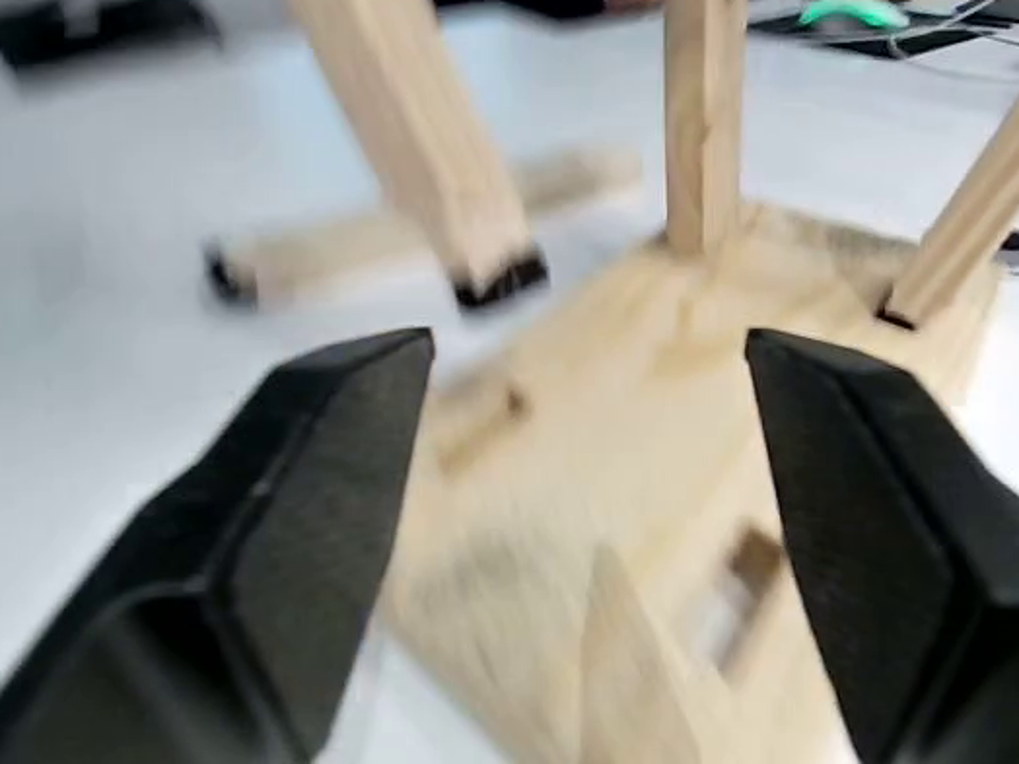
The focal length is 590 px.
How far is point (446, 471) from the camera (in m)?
0.17
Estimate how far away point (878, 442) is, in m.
0.06
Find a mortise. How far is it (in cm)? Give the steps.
Pixel: (745, 580)
Opposite edges: (704, 658), (766, 537)
Span in the image = √((766 - 704)² + (658 - 537)²) = 136 px
True span ≈ 3.3 cm
Depth = focal length · true span / span in the image = 590 · 3.3 / 136 = 14.3 cm
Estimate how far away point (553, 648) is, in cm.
12.8
